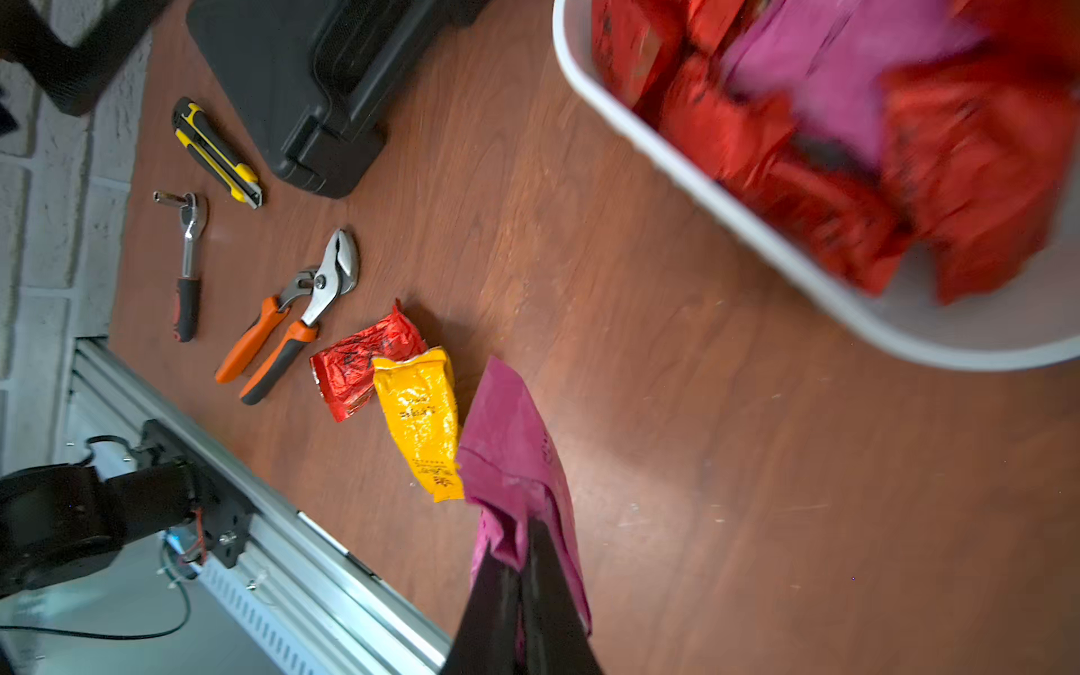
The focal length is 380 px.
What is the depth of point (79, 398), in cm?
52.1
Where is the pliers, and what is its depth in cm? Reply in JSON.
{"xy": [324, 282], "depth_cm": 32.2}
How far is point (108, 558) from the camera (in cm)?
33.3
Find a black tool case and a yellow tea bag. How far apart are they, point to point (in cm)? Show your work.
Black tool case: at (309, 62), depth ≈ 25.7 cm
Yellow tea bag: at (414, 385), depth ≈ 24.6 cm
Offset in the image plane ≈ 21.7 cm
Depth offset = 25.7 - 24.6 = 1.1 cm
Straight-line distance = sqrt(offset in the image plane^2 + depth offset^2) = sqrt(21.7^2 + 1.1^2) = 21.7 cm
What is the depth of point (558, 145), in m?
0.254
